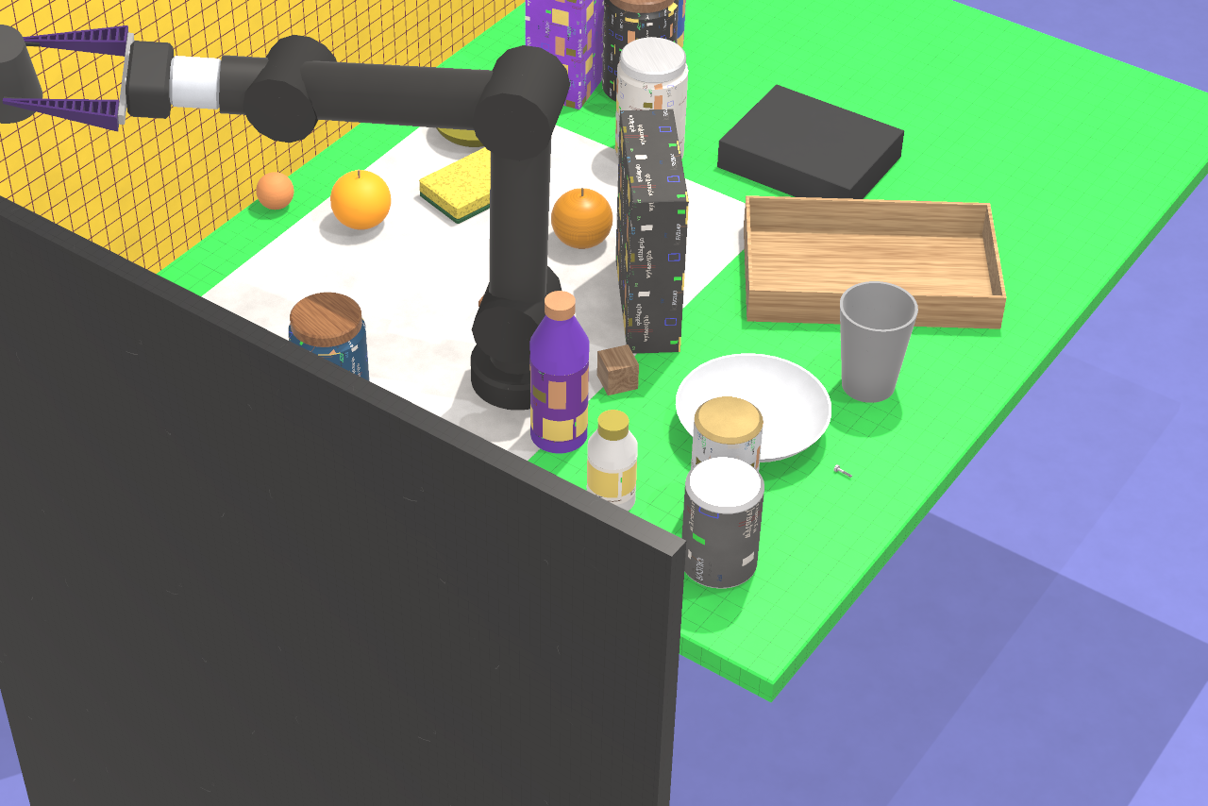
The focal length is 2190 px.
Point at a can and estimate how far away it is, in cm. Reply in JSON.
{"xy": [722, 522], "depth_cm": 202.3}
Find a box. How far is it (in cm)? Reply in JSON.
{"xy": [651, 230], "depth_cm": 222.4}
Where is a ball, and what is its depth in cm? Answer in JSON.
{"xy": [275, 191], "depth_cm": 247.9}
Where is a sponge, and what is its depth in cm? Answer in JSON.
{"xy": [460, 187], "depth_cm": 250.5}
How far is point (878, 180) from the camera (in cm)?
256.6
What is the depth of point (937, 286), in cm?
242.4
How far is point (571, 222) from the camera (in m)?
2.42
